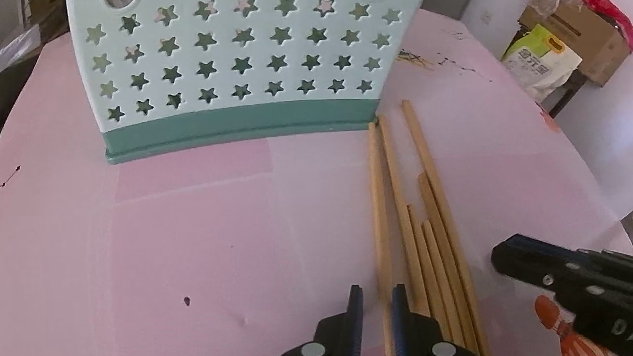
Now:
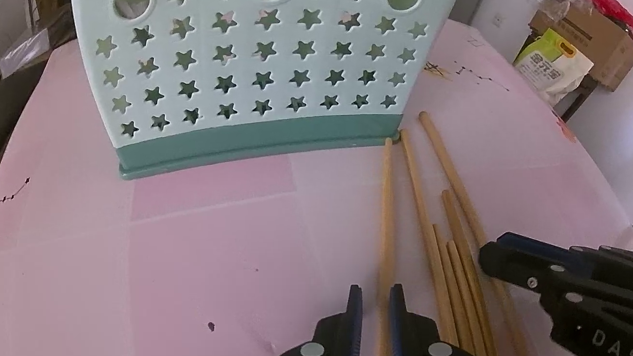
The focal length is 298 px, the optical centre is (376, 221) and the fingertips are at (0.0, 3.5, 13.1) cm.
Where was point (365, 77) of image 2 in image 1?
[340, 62]
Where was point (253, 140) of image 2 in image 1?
[233, 124]
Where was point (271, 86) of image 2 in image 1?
[250, 71]
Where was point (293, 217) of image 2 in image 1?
[270, 197]
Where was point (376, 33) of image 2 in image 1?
[350, 19]
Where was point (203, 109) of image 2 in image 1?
[185, 94]
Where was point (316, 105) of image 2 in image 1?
[293, 89]
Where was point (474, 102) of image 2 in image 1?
[456, 92]
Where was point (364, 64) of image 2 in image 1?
[339, 50]
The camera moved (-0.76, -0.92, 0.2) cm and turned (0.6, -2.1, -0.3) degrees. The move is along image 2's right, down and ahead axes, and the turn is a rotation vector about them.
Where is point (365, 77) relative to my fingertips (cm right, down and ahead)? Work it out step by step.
Match in image 1: (340, 62)
Lens distortion: too large to triangulate
Depth by eye ~ 14.4 cm
Right of the camera ~ -0.6 cm
Down from the camera ~ -7.6 cm
From the fingertips = (right, down, depth) - fingertips = (-0.6, -7.6, 14.4) - (0.0, 3.5, 13.1) = (-0.6, -11.1, 1.3) cm
Would the fingertips close on that exact spot? no
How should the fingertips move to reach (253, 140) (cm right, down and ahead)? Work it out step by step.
Match in image 1: (233, 124)
Lens distortion: too large to triangulate
Depth by eye ~ 15.0 cm
Right of the camera ~ -6.8 cm
Down from the camera ~ -4.5 cm
From the fingertips = (right, down, depth) - fingertips = (-6.8, -4.5, 15.0) - (0.0, 3.5, 13.1) = (-6.8, -8.0, 1.9) cm
Would the fingertips close on that exact spot? no
